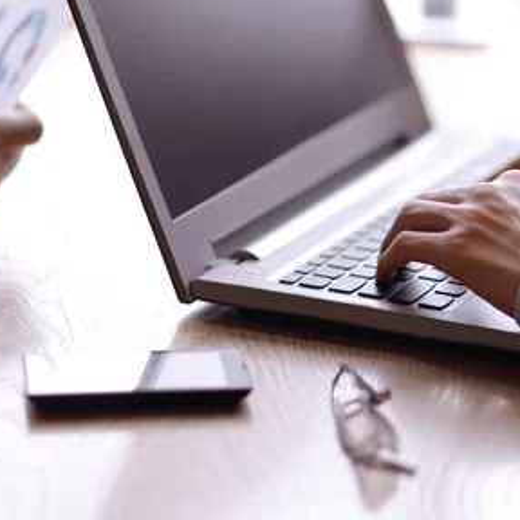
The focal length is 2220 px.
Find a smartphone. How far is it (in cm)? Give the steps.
Location: (136, 380)
Opposite edges: (26, 381), (250, 376)
Span in the image = sqrt((250 - 26)^2 + (381 - 376)^2) = 224 px
Real span ≈ 13.7 cm
Depth = focal length * real span / span in the image = 2220 * 13.7 / 224 = 135.8 cm
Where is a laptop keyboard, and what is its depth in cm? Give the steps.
Location: (365, 257)
Opposite edges: (300, 287), (519, 150)
Span in the image = sqrt((519 - 300)^2 + (287 - 150)^2) = 258 px
Real span ≈ 17.1 cm
Depth = focal length * real span / span in the image = 2220 * 17.1 / 258 = 147.1 cm
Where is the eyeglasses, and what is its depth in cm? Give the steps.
Location: (365, 423)
Opposite edges: (338, 371), (390, 470)
Span in the image = sqrt((390 - 338)^2 + (470 - 371)^2) = 112 px
Real span ≈ 6.7 cm
Depth = focal length * real span / span in the image = 2220 * 6.7 / 112 = 132.8 cm
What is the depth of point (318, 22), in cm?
171.6
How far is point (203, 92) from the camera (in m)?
1.55
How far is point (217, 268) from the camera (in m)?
1.50
